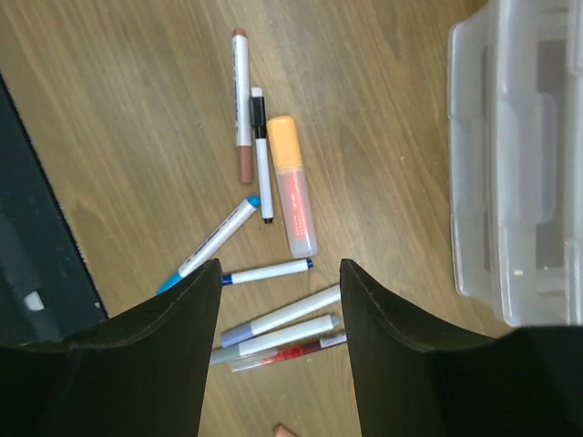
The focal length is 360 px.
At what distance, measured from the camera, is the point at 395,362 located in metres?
0.069

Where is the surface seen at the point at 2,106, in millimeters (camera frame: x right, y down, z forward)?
(-242, -95, 293)

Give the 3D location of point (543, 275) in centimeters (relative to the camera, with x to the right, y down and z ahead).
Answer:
(14.8, 3.3, 21.0)

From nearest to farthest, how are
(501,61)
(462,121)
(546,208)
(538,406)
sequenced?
(538,406)
(546,208)
(501,61)
(462,121)

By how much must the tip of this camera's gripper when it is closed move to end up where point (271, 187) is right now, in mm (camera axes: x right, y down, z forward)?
(-13, -48, 161)

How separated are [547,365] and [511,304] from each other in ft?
0.834

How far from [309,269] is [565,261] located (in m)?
0.187

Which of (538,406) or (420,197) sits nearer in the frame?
(538,406)

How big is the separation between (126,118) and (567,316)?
33.7cm

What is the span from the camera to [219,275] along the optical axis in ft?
0.486

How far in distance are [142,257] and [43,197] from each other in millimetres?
98

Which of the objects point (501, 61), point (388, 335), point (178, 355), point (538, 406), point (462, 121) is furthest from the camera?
point (462, 121)

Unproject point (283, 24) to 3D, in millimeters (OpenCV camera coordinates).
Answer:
(-8, -162, 292)

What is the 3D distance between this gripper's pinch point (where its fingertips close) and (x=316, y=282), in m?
0.178

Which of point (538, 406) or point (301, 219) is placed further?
point (301, 219)

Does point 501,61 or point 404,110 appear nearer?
point 501,61

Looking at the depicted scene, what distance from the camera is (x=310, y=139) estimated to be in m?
0.305

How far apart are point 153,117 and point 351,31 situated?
0.590 feet

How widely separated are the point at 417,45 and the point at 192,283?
11.15 inches

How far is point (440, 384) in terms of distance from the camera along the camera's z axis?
52 millimetres

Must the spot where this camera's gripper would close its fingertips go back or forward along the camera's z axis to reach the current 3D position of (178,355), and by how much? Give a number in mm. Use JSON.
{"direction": "back", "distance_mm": 53}

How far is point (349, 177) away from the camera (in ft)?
1.018

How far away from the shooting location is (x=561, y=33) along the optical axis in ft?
0.606

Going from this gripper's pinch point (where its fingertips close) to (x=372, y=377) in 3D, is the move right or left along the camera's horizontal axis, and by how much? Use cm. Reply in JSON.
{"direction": "right", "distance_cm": 2.6}

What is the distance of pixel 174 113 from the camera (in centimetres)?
29.8

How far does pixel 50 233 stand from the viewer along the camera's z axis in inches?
12.13

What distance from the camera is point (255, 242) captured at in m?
0.315
